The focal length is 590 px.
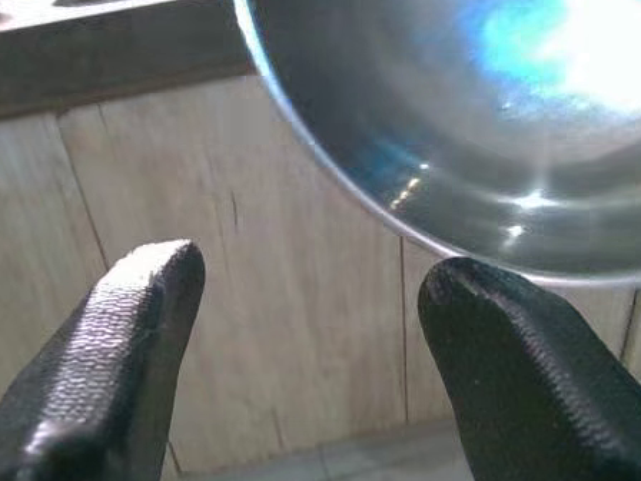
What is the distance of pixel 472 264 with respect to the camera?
9.4 cm

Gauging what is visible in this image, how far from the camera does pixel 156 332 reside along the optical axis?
71 millimetres

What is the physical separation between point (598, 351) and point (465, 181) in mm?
87

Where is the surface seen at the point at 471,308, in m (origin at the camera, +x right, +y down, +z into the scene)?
(0.022, 0.010, 0.087)

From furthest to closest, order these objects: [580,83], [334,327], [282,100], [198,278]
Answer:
1. [334,327]
2. [580,83]
3. [282,100]
4. [198,278]

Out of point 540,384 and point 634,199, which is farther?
point 634,199

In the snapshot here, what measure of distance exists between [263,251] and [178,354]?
0.68m

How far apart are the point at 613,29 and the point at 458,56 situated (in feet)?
0.13

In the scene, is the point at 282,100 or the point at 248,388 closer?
the point at 282,100

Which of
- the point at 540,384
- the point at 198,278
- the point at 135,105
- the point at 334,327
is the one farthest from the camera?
the point at 334,327

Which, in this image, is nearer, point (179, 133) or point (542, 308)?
point (542, 308)

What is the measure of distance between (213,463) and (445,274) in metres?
0.97

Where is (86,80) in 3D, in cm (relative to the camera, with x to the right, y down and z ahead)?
(-24.4, -16.6, 57.9)

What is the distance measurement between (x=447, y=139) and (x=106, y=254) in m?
0.64

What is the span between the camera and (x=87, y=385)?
60 mm

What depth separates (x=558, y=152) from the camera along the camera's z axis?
0.16m

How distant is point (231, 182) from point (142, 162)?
0.354 ft

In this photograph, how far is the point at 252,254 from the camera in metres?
0.76

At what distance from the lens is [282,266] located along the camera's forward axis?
0.79m

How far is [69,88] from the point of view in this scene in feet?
1.90

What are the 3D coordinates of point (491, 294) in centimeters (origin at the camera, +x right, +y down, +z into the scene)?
(2.4, 0.7, 8.4)

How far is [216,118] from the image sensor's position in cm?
64.9

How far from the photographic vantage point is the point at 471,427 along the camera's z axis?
0.292 feet
